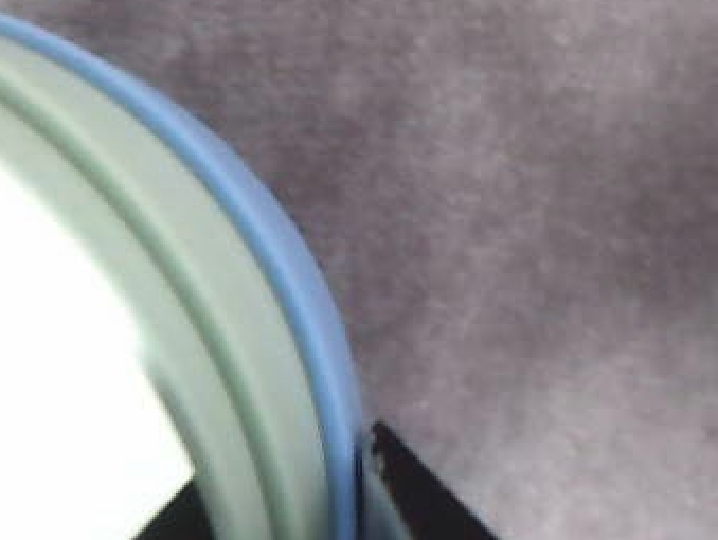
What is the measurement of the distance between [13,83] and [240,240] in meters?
0.034

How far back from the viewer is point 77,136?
0.104m

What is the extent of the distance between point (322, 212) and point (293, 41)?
1.29 inches

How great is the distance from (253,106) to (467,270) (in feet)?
0.169

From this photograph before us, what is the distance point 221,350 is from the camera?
0.103 meters

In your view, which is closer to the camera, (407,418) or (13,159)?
(13,159)

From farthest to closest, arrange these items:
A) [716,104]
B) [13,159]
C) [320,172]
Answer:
[320,172], [716,104], [13,159]

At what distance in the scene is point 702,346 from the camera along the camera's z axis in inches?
6.26

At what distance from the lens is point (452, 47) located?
16.9 cm

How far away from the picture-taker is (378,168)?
17.5cm

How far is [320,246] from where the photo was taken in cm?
17.9

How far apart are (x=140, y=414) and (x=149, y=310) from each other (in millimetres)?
80

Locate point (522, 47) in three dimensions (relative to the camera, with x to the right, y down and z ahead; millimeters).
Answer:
(28, -38, 165)

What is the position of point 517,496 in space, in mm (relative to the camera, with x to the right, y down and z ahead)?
(28, 40, 170)

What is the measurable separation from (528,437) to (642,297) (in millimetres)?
31

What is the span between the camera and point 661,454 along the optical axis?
16.2 centimetres

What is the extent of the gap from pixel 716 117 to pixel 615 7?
0.080ft

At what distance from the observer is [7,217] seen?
0.169 meters

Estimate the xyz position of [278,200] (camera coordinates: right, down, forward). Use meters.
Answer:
(-0.015, -0.013, 0.181)

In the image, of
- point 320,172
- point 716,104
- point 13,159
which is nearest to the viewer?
point 13,159

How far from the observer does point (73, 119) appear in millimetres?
105

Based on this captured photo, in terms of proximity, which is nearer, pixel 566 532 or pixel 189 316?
pixel 189 316
